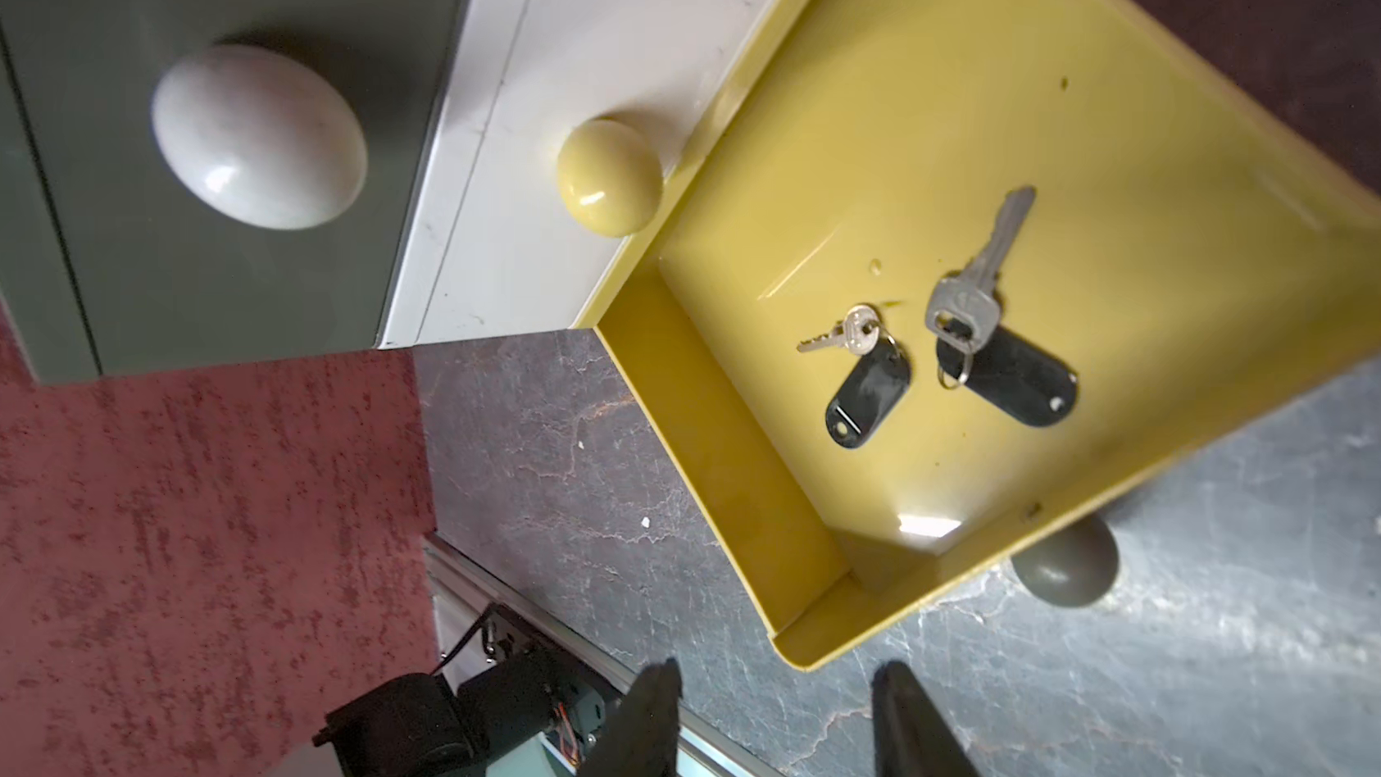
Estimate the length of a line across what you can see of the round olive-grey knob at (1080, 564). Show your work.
Actual size ≈ 2.7 cm
Edges: (1029, 592), (1117, 545)
Size in the image = √((1117 - 1029)² + (592 - 545)²) = 100 px
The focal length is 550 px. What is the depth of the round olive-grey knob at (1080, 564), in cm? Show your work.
Distance = focal length × actual size / size in the image = 550 × 2.7 / 100 = 14.8 cm
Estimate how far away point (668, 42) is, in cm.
14.0
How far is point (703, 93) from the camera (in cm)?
16.2
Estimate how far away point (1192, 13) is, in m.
0.149
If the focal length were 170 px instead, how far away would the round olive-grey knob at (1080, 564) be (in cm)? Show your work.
Distance = focal length × actual size / size in the image = 170 × 2.7 / 100 = 4.6 cm
